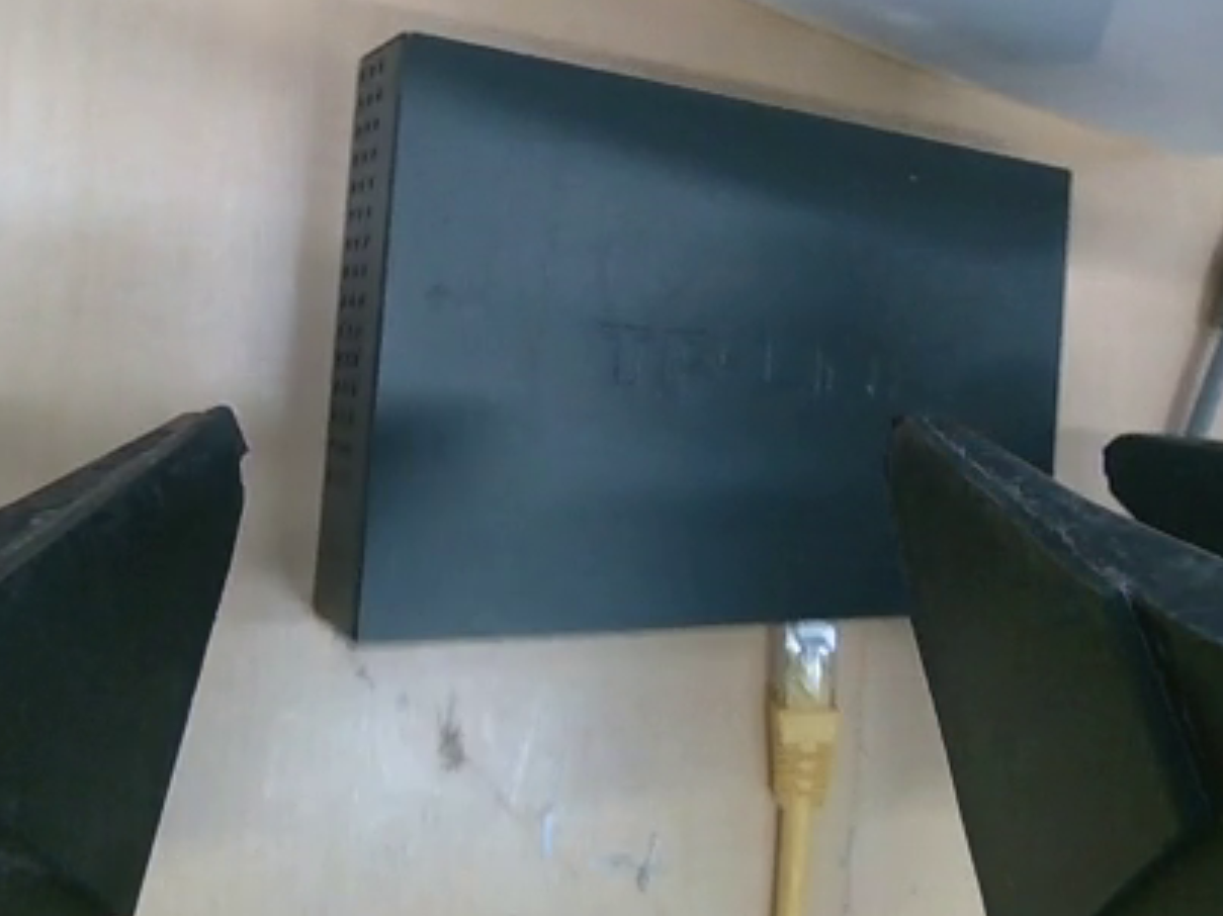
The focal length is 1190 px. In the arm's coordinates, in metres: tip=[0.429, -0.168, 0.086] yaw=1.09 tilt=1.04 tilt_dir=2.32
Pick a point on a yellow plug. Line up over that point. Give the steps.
Yellow plug: at (805, 659)
Where the gripper would land: (434, 424)
Offset right in the image ≈ 0.092 m
Offset up in the image ≈ -0.053 m
Image right, in the arm's axes = (cos(yaw), sin(yaw)) = (cos(1.09), sin(1.09)) = (0.462, 0.887)
Image up, in the arm's axes = (-sin(yaw), cos(yaw)) = (-0.887, 0.462)
Move = offset right × image right + offset up × image up = 0.092 × (0.462, 0.887) + (-0.053) × (-0.887, 0.462) = (0.090, 0.057) m
New position = tip + move = (0.429, -0.168) + (0.090, 0.057) = (0.519, -0.111) m
Length of the move = √(0.090² + 0.057²) = 0.107 m
Lined up already (within 0.02 m)? 0.107 ≥ 0.02, so no
